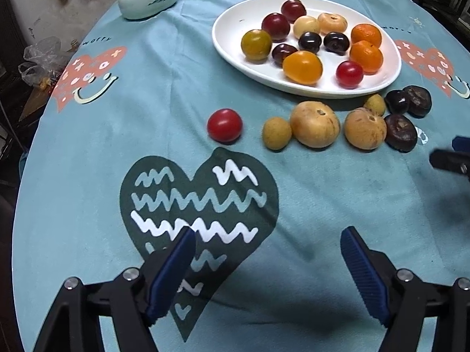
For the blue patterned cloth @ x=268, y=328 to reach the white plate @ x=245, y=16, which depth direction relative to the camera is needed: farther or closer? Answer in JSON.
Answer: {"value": "farther"}
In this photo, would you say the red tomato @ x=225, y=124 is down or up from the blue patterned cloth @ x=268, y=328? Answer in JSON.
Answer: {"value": "up"}
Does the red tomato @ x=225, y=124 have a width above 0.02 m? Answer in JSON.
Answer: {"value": true}
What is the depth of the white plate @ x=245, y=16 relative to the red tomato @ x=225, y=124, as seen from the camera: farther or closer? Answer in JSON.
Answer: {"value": "farther"}
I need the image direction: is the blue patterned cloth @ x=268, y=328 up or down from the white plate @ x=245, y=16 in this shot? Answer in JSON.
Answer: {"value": "down"}
